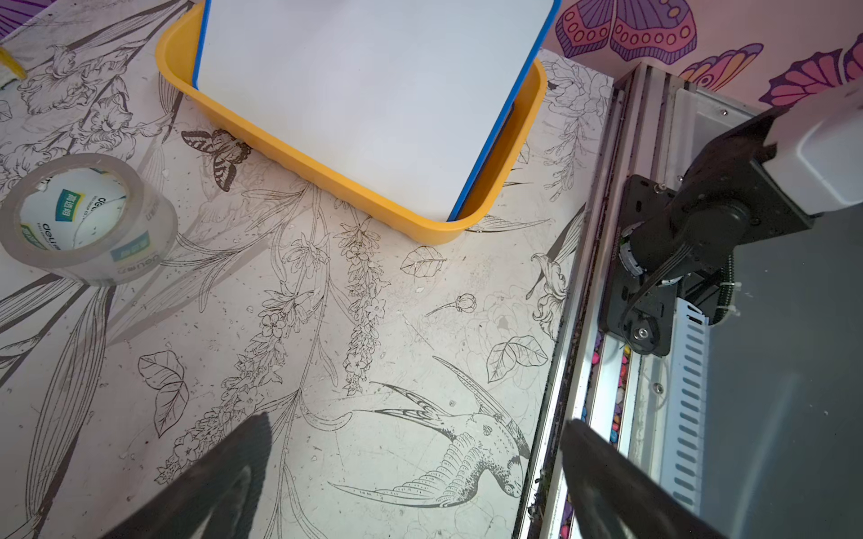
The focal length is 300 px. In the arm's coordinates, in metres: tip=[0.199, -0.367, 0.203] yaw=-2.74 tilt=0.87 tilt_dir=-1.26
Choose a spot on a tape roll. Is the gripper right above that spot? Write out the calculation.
Tape roll: pixel (88, 225)
Going straight down, the gripper lands at: (394, 411)
Offset right in the image ≈ -0.302 m
Offset up in the image ≈ 0.156 m
Image right, in the arm's axes = (cos(yaw), sin(yaw)) = (cos(-2.74), sin(-2.74)) = (-0.920, -0.391)
Image up, in the arm's axes = (-sin(yaw), cos(yaw)) = (0.391, -0.920)
Move = offset right · image right + offset up · image up = -0.302 · (-0.920, -0.391) + 0.156 · (0.391, -0.920) = (0.339, -0.025) m
Goal = tip + move = (0.199, -0.367) + (0.339, -0.025) = (0.538, -0.392) m
Length of the move = √(0.339² + (-0.025)²) = 0.340 m
Lined up (within 0.02 m)? 0.340 ≥ 0.02, so no
